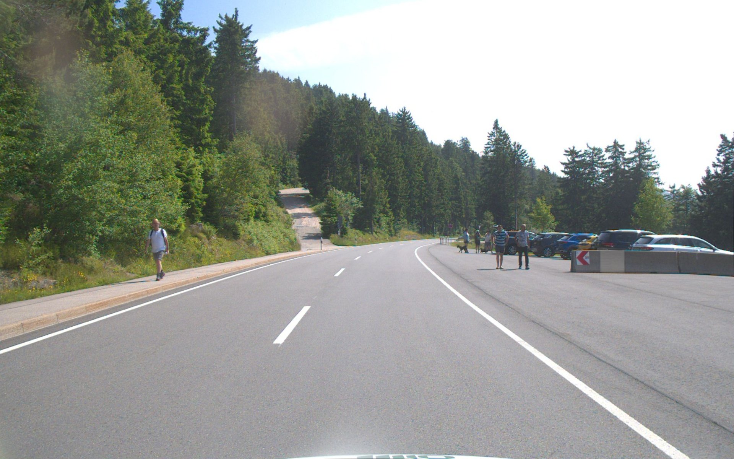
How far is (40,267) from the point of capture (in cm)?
1666

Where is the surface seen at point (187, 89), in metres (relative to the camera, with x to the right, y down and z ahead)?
(-11.18, -7.82, 37.13)

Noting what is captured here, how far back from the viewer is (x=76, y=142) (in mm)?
18143

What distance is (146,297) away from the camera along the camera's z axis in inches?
547

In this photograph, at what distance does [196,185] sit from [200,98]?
267 inches

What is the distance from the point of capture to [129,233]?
2251cm

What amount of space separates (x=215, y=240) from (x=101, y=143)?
1368 centimetres

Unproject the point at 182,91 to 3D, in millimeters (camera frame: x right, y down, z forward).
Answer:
(-11929, -8026, 38722)

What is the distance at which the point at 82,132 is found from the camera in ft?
62.6

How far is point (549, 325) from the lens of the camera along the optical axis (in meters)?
10.1

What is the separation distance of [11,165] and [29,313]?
26.9 ft

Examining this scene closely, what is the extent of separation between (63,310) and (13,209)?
32.0 feet

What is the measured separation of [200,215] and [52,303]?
21.2m

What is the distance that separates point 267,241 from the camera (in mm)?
42850

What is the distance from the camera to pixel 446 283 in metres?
17.9

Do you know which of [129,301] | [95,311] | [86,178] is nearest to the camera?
[95,311]

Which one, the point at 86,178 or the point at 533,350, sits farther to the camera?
the point at 86,178

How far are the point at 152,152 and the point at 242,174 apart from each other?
17.1 m

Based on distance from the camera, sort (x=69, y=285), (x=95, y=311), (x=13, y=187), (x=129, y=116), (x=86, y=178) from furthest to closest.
(x=129, y=116)
(x=86, y=178)
(x=13, y=187)
(x=69, y=285)
(x=95, y=311)

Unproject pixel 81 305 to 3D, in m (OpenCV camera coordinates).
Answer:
(-5.38, 1.39, 11.38)

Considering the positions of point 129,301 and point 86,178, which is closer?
point 129,301

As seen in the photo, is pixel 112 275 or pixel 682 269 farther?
pixel 682 269

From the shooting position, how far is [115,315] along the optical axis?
36.2 ft
